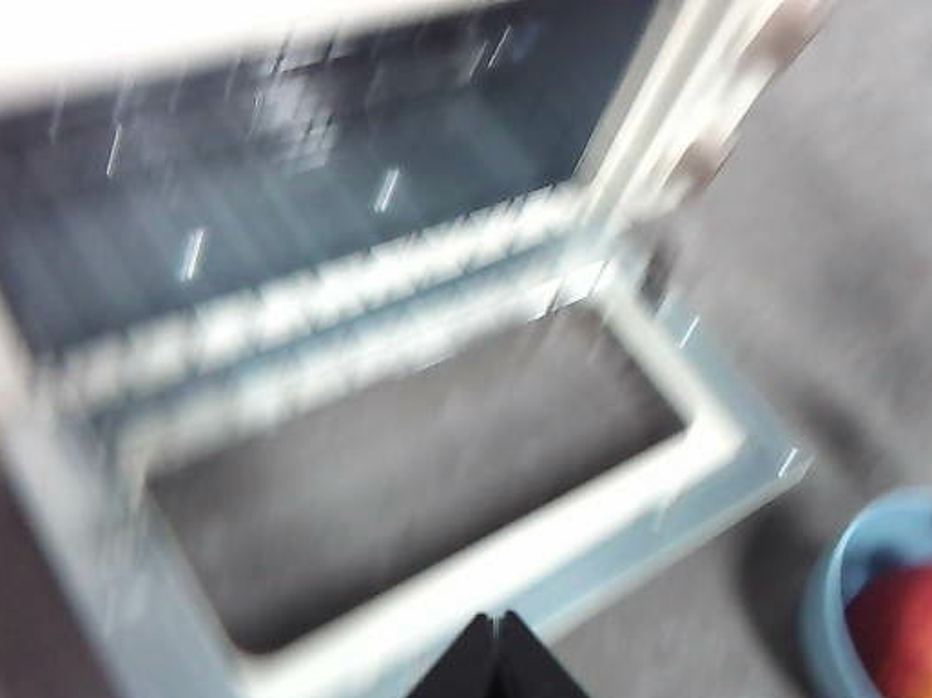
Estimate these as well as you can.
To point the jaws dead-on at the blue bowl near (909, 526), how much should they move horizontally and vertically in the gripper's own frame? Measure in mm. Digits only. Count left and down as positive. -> [-189, 102]
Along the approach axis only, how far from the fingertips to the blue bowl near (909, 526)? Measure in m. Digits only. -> 0.239
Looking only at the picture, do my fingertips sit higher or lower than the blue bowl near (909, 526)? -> lower
